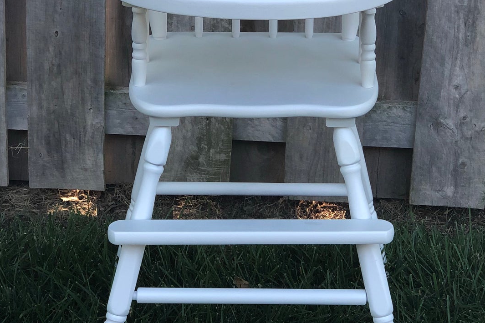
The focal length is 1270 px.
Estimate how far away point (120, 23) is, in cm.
255.1
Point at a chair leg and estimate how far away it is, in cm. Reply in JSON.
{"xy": [376, 280], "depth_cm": 186.6}
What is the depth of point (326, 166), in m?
2.55
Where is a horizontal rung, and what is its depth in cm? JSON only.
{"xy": [251, 232], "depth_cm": 183.6}
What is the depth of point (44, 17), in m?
2.48
